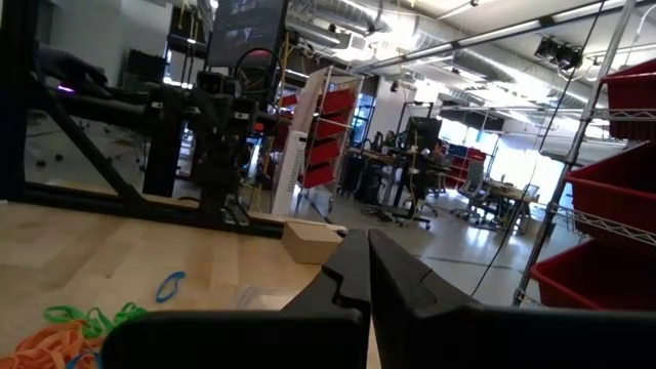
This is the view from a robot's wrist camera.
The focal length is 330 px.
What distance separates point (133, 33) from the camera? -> About 482.7 cm.
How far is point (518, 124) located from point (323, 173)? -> About 377.7 cm.
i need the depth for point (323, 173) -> About 488.9 cm.
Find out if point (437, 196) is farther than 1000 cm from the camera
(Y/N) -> N.
